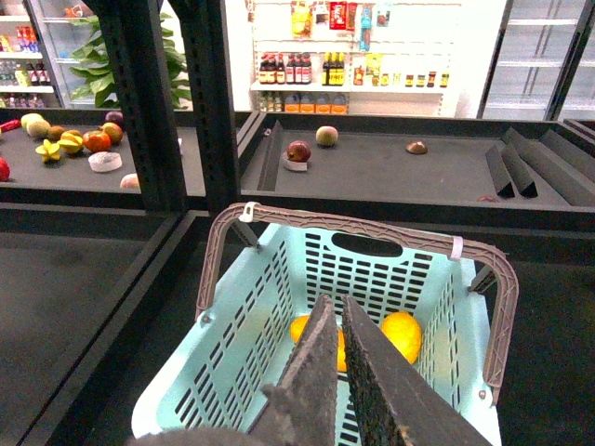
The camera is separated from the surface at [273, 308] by 55 cm.
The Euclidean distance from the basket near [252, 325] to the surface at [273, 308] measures 7 cm.
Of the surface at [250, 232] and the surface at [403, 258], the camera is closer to the surface at [250, 232].
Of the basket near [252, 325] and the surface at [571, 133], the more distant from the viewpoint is the surface at [571, 133].
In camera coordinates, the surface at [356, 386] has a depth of 7 cm.
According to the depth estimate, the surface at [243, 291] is 45 cm from the camera.
